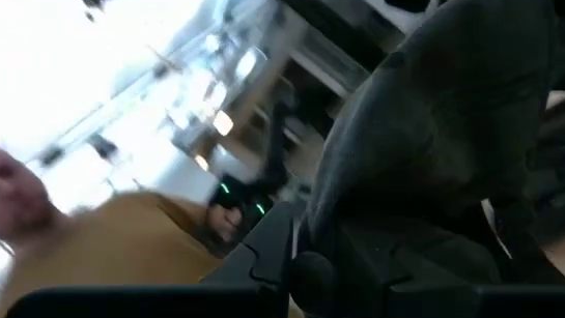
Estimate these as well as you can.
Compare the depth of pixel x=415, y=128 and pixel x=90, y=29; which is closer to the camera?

pixel x=415, y=128

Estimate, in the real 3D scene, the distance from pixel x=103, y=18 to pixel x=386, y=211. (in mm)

3592 mm

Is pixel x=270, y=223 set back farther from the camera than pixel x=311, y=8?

nope

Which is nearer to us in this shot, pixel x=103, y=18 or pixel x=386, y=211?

pixel x=386, y=211

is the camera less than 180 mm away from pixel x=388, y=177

yep

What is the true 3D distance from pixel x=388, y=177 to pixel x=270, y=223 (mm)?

44 mm

